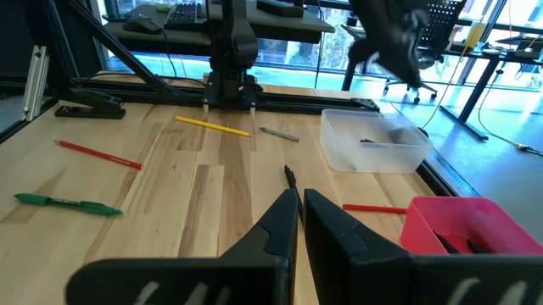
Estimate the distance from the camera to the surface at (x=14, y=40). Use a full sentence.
Relative to the camera, the surface at (x=14, y=40) sits at a depth of 85.0 centimeters.

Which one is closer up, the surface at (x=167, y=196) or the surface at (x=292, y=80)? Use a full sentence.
Comparing the surface at (x=167, y=196) with the surface at (x=292, y=80), the nearer to the camera is the surface at (x=167, y=196).

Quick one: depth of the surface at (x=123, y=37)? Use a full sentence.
The surface at (x=123, y=37) appears at a camera distance of 84.8 centimeters.

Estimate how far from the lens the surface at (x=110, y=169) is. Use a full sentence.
The range from the camera to the surface at (x=110, y=169) is 42.1 centimeters.

